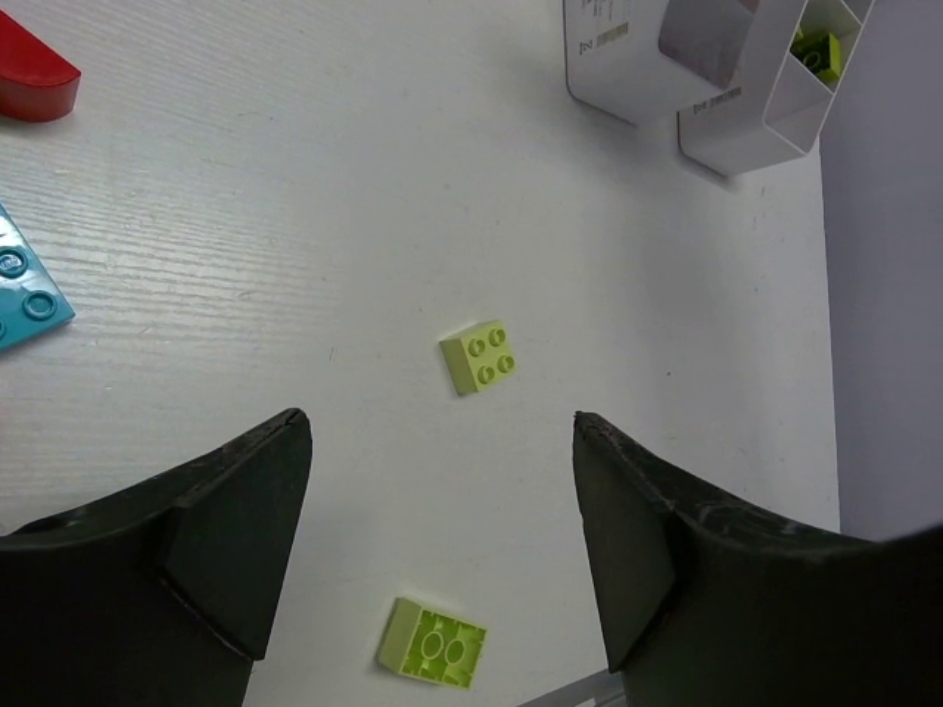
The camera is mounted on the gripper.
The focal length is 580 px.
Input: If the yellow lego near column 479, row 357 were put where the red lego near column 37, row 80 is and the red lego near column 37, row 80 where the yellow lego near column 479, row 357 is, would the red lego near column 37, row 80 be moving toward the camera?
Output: No.
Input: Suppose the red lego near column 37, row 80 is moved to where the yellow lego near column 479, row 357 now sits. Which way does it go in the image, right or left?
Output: Right.
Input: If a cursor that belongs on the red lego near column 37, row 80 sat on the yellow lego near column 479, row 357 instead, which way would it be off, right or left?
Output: Right.
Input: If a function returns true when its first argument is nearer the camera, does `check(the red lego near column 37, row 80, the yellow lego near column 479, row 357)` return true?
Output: Yes.
